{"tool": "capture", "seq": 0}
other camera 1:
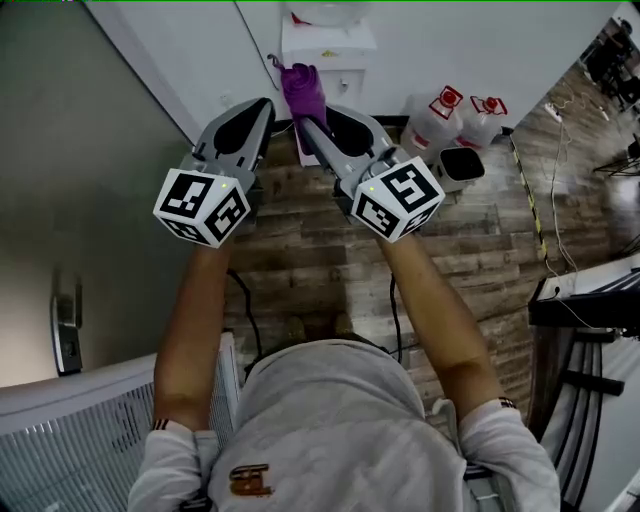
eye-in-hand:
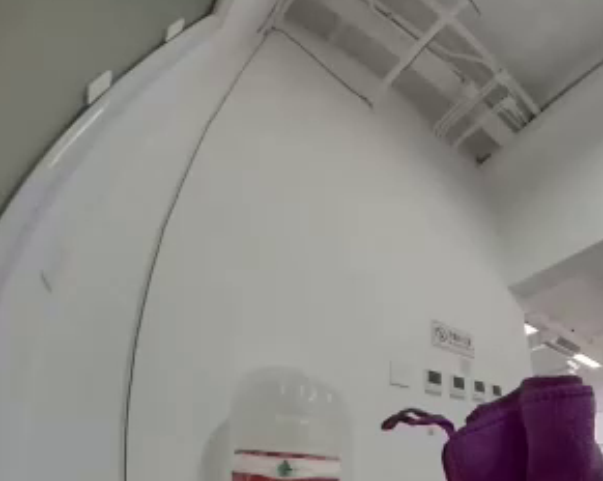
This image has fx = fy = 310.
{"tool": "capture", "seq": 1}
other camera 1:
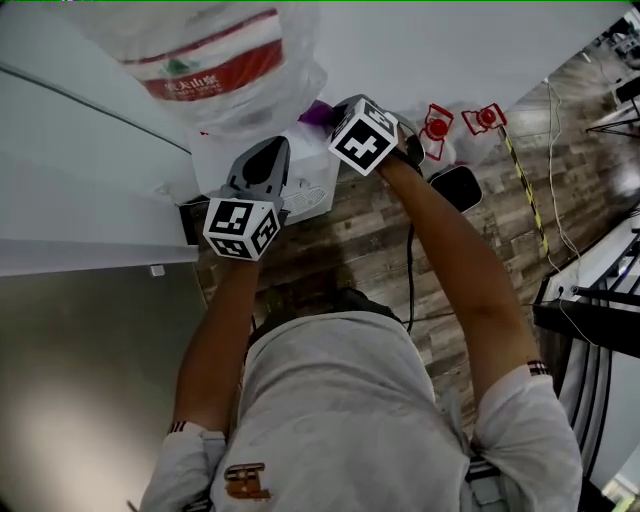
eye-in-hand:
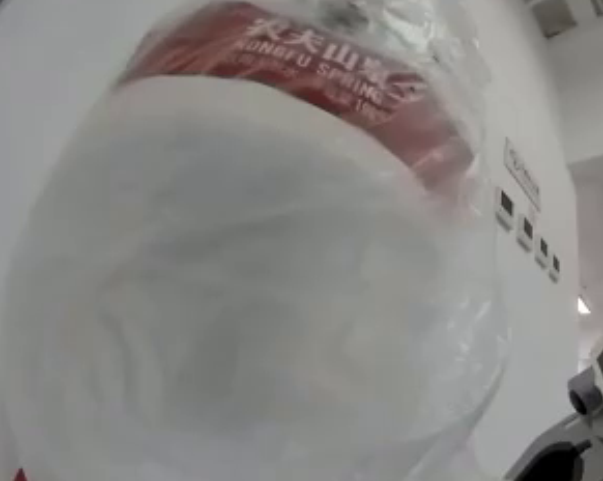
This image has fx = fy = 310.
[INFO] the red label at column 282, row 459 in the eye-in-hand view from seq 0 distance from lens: 493mm
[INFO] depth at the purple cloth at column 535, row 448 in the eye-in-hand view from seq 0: 76mm
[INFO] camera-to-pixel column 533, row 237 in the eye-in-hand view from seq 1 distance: 770mm
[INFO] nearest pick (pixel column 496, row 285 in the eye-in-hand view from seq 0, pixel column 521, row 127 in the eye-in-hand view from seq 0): pixel column 496, row 285 in the eye-in-hand view from seq 0
